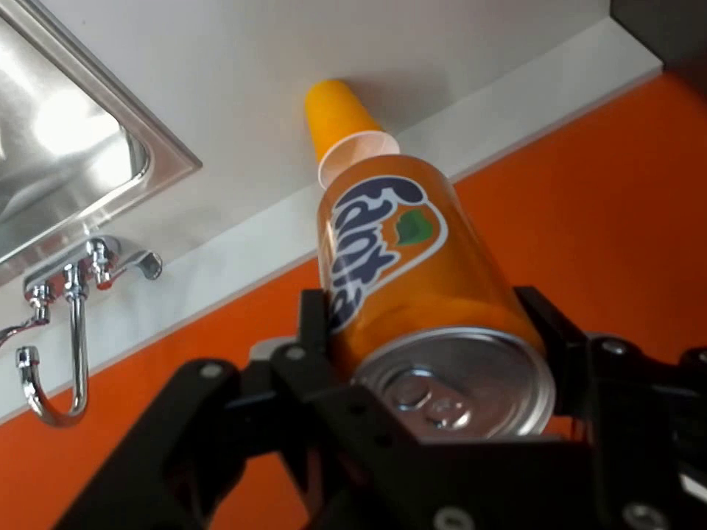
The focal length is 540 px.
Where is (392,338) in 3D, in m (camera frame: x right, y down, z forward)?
(0.010, 0.018, 0.134)

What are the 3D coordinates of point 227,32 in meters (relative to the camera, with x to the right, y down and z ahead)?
(-0.127, -0.233, 0.529)

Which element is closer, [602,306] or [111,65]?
[111,65]

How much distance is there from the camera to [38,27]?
46.4 cm

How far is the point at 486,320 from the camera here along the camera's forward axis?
133 mm

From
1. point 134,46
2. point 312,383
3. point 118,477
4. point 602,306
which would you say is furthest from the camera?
point 602,306

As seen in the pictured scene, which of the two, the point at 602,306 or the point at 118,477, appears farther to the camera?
the point at 602,306

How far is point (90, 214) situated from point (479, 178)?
49.3cm

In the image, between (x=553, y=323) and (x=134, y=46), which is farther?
(x=134, y=46)

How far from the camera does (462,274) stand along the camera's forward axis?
14.5 centimetres

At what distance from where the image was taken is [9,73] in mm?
569

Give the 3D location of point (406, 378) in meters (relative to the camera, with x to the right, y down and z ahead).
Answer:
(0.013, 0.029, 0.139)

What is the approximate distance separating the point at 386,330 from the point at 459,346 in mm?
18

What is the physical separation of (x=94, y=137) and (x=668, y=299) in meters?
0.68

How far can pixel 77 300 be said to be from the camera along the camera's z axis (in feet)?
2.25

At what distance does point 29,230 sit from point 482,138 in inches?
23.59

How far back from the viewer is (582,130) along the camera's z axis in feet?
2.19

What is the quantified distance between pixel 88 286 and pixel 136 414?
0.18 metres

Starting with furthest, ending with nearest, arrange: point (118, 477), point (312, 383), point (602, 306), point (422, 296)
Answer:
point (602, 306) → point (422, 296) → point (312, 383) → point (118, 477)

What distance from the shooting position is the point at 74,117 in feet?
2.08

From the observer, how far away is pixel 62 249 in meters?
0.69

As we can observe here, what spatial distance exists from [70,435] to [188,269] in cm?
28.5

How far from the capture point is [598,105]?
67.2 cm
